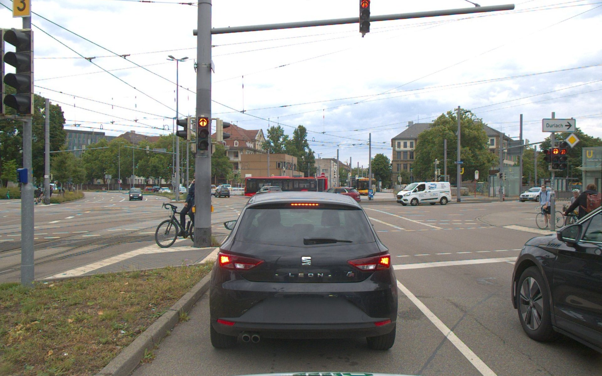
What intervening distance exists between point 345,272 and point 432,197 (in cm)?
4176

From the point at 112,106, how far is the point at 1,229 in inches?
548

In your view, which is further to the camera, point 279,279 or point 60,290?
point 60,290

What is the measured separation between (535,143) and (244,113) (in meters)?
34.9

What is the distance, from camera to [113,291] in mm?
6865

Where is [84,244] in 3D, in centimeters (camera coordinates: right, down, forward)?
(-629, 161, 1435)

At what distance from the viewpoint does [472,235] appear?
17915 millimetres

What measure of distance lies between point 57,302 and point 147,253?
18.2ft

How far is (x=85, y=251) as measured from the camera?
12769mm

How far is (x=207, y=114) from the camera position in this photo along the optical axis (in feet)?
42.2

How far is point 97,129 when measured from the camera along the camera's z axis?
116ft

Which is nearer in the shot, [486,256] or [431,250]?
[486,256]

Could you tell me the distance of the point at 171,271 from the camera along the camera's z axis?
8694mm

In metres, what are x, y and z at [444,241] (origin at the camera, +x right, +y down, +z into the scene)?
(4.30, 1.67, 15.72)

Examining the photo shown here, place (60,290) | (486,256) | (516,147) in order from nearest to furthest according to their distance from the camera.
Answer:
(60,290), (486,256), (516,147)

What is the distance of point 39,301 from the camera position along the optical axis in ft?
20.8

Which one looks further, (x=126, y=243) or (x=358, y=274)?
(x=126, y=243)

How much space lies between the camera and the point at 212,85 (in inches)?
513

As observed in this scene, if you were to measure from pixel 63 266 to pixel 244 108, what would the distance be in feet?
61.8

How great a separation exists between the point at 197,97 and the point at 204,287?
682 centimetres

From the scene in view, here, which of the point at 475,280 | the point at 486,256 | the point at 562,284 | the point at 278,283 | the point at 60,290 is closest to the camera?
the point at 278,283

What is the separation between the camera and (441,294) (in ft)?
24.6

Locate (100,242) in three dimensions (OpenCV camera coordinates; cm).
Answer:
(-611, 163, 1504)
